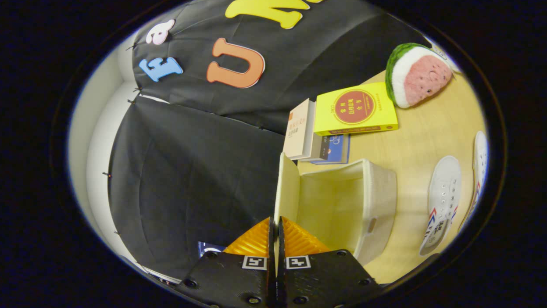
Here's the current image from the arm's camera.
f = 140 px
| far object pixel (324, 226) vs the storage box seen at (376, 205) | pixel (324, 226) |
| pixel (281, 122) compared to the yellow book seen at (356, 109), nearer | the yellow book seen at (356, 109) |
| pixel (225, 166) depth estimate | 87 centimeters |
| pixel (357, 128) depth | 35 centimeters |
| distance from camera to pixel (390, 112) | 27 centimeters |
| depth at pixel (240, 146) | 91 centimeters |
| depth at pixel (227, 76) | 59 centimeters |
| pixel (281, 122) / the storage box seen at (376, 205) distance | 79 centimeters |
